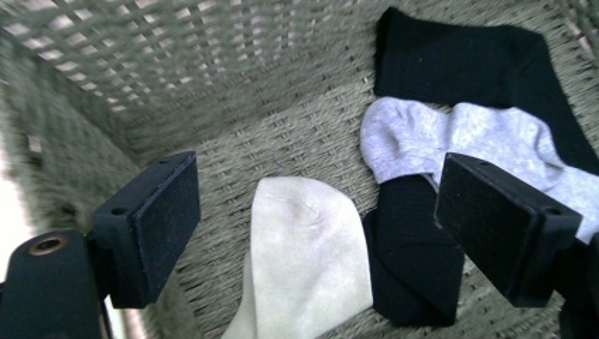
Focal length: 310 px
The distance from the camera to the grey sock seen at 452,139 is 220 millimetres.
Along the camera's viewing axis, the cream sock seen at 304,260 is 189 millimetres out.
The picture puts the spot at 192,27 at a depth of 170 millimetres.
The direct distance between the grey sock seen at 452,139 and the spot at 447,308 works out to 115 millimetres.
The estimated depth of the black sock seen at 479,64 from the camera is 245 millimetres.
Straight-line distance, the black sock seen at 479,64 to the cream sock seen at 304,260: 208 millimetres.
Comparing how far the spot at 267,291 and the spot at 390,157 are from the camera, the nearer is the spot at 267,291.
